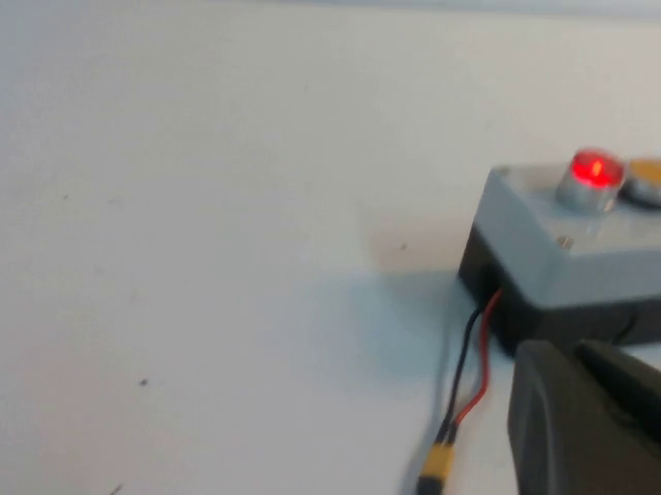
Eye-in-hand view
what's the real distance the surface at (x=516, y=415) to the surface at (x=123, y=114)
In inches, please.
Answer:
It comes to 18.1 in.
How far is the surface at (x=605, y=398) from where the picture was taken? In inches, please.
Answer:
I'd estimate 3.7 in.
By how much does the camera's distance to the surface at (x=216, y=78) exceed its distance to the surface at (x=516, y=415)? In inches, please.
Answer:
By about 18.4 in.
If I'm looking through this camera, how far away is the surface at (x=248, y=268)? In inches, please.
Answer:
Roughly 14.5 in from the viewpoint.
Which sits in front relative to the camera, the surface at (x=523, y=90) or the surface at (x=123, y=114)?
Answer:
The surface at (x=123, y=114) is in front.
